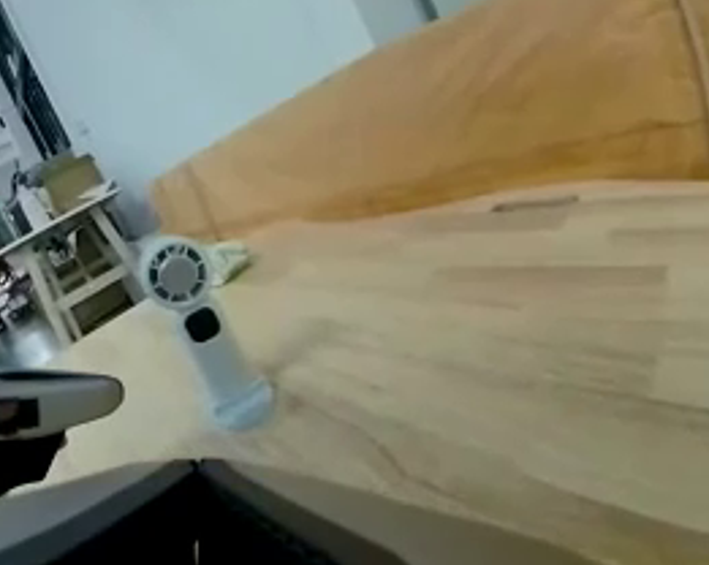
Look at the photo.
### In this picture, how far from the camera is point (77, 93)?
1.688 m

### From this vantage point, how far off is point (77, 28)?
1.315 m

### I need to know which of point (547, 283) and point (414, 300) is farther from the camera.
point (414, 300)

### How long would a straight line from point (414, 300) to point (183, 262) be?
0.252 m

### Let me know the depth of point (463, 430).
0.276 m

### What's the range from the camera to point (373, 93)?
0.675 m

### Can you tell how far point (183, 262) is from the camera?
0.304 m

